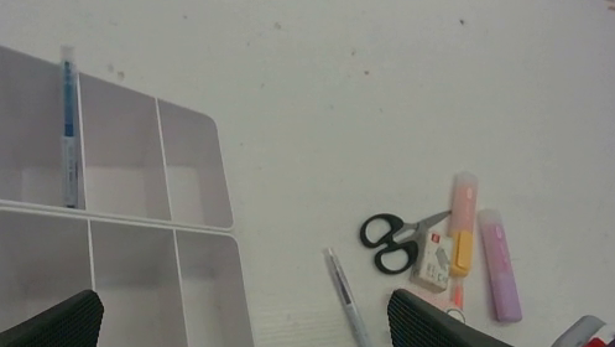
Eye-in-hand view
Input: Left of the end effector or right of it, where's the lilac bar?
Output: Right
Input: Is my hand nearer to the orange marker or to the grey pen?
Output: The grey pen
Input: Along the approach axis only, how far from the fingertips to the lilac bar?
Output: 21.6 centimeters
